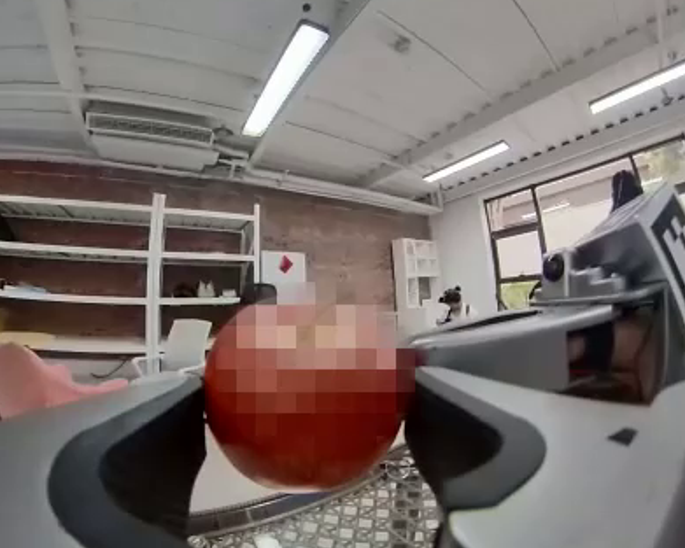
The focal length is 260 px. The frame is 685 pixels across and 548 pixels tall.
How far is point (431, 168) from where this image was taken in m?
3.842

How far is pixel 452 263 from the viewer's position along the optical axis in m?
4.969

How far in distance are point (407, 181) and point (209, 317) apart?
3630 mm

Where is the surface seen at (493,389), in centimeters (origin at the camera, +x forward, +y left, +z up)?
(9.6, -5.9, -4.5)

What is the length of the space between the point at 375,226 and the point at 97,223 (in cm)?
385.5

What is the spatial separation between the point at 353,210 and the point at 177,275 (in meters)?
2.723

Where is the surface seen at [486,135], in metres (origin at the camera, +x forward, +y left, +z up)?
(3.007, -1.882, 1.700)

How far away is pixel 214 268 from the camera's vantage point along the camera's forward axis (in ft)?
8.560

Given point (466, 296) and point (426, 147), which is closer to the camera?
point (426, 147)

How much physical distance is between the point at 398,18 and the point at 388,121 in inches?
49.33

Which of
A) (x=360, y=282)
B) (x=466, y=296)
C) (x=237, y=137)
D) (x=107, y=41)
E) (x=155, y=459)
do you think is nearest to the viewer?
(x=155, y=459)

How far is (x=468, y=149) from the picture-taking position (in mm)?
3354

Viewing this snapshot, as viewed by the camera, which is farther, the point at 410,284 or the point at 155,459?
the point at 410,284

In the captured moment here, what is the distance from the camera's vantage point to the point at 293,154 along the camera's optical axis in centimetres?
306.1

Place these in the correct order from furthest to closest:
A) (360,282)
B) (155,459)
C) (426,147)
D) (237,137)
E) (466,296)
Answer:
(466,296)
(360,282)
(426,147)
(237,137)
(155,459)

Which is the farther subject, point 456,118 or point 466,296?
point 466,296

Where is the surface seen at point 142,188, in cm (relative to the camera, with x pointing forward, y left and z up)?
(222.2, 209.5, 90.2)

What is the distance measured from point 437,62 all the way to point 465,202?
3426 mm

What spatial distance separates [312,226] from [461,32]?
273.5 centimetres

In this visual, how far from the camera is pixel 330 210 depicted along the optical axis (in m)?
3.807

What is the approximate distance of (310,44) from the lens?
118.2 cm

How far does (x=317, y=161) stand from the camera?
330.7 cm

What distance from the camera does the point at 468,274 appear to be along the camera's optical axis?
4761 millimetres
